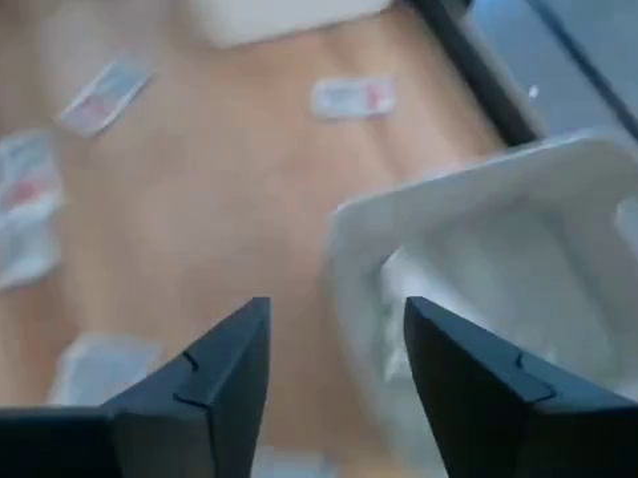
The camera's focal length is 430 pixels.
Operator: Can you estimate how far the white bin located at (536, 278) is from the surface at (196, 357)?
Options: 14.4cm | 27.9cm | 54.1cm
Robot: 27.9cm
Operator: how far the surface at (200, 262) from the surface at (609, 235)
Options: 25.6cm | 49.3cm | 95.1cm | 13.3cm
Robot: 25.6cm
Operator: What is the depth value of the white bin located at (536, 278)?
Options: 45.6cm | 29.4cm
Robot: 29.4cm
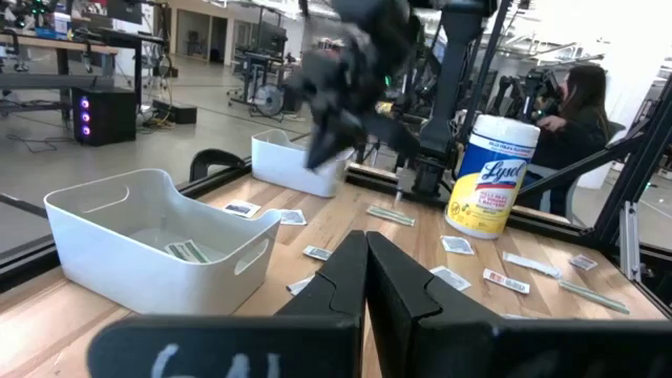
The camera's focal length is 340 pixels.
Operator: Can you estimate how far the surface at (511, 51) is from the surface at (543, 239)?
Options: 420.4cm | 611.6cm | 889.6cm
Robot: 420.4cm
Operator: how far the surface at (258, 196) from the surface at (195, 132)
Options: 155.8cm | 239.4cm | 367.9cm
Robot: 367.9cm
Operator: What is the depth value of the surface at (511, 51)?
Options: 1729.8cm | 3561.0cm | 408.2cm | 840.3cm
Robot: 408.2cm
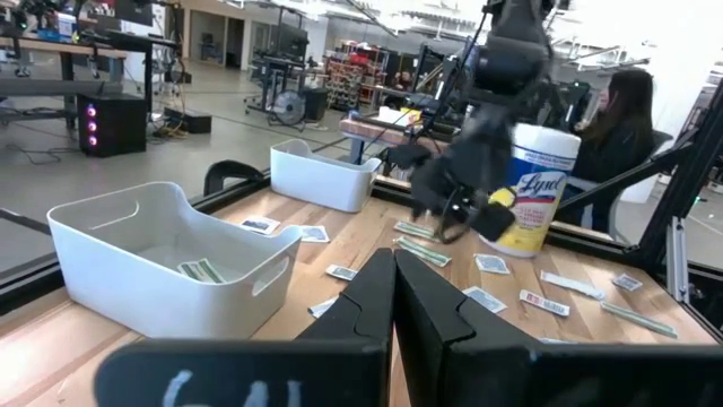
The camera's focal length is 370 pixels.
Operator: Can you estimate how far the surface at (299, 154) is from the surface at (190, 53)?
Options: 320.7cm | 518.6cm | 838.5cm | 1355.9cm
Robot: 518.6cm
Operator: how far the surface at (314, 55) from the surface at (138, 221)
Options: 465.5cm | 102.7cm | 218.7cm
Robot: 465.5cm
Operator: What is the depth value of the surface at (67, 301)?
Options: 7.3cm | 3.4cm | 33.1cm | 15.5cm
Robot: 33.1cm
